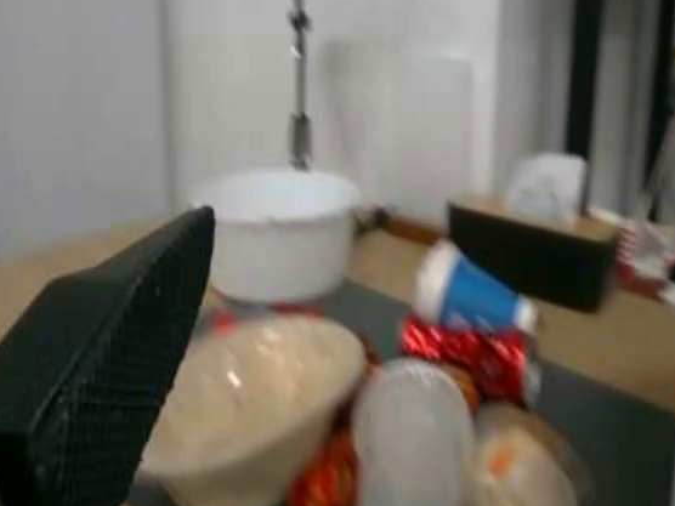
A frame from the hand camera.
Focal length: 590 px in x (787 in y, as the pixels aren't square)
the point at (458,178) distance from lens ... 91.9 cm.
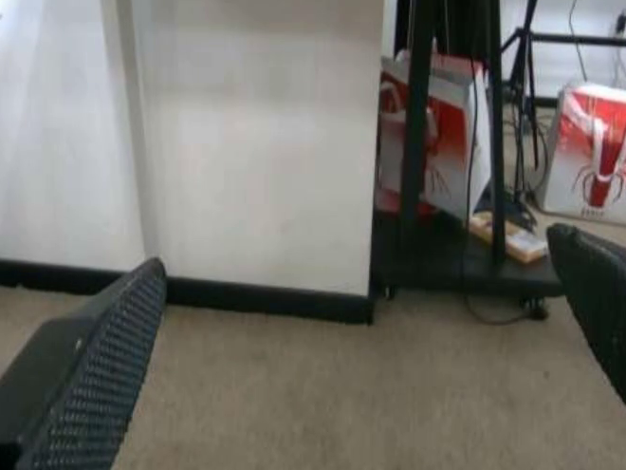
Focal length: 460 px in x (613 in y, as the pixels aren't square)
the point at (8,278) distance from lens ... 103.7 cm.
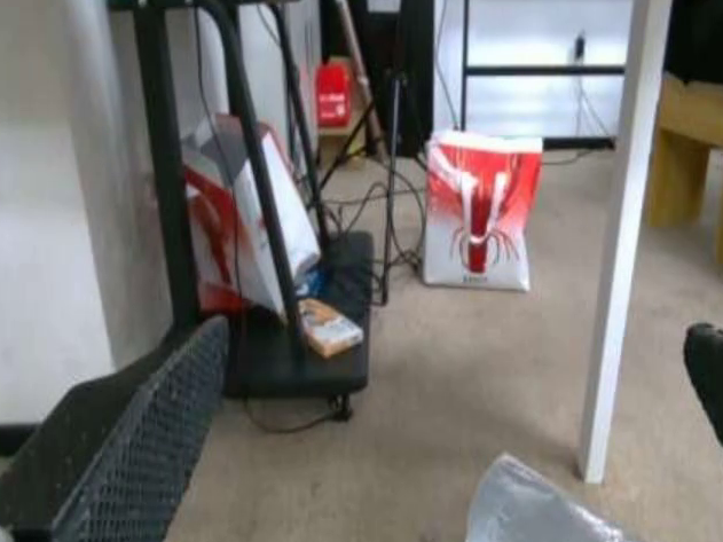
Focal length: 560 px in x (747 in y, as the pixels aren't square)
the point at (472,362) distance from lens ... 123.3 cm.
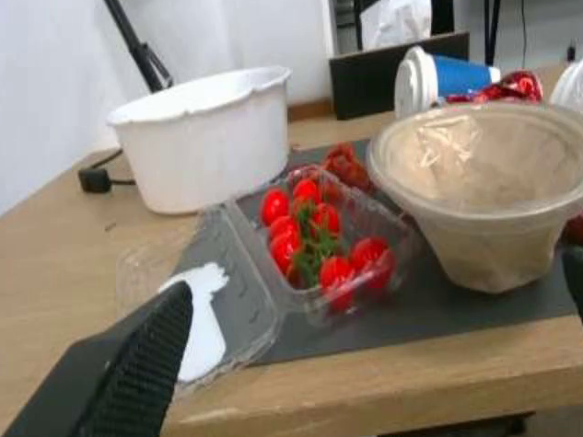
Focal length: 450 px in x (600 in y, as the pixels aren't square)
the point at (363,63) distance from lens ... 73.3 cm.
